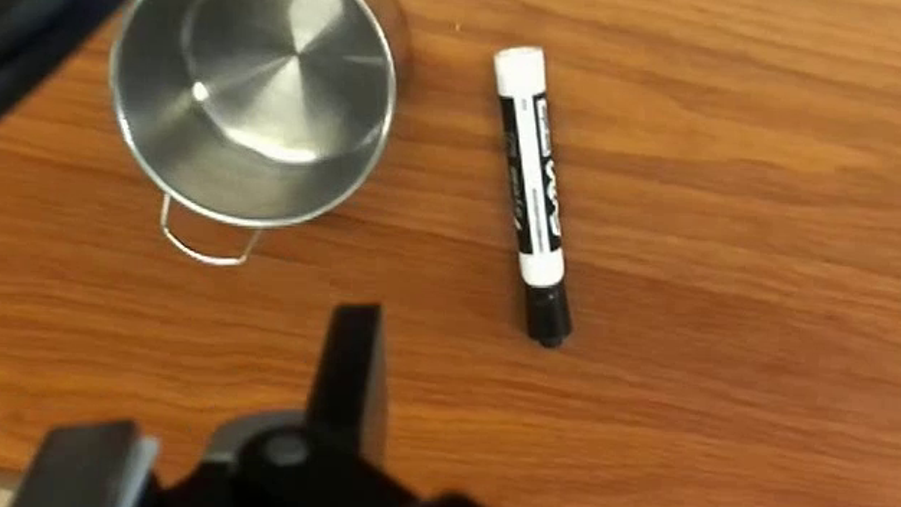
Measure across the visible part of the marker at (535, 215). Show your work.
True size ≈ 12.4 cm
Opposite edges: (517, 47), (549, 346)
Size in the image = √((549 - 517)² + (346 - 47)²) = 301 px
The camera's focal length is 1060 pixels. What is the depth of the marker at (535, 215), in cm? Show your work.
Depth = focal length × true size / size in the image = 1060 × 12.4 / 301 = 43.7 cm
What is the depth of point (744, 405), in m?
0.456
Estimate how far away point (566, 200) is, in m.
0.435
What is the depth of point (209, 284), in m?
0.457
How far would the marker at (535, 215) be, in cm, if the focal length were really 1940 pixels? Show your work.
Depth = focal length × true size / size in the image = 1940 × 12.4 / 301 = 79.9 cm
